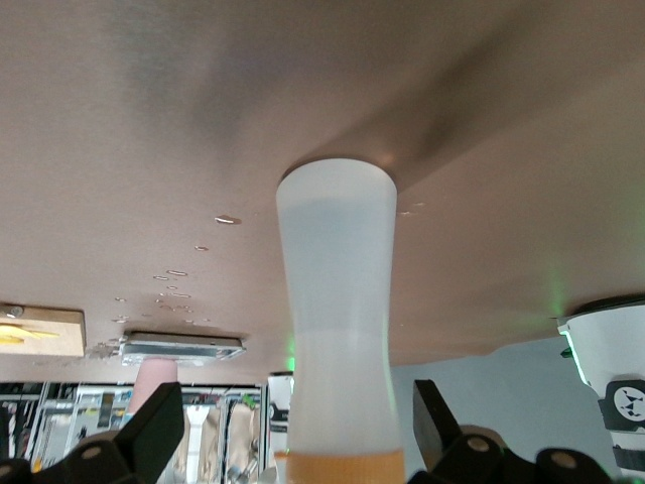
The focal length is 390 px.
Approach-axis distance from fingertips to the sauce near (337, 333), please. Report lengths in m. 0.023 meters
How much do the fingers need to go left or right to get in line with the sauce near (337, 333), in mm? right 17 millimeters
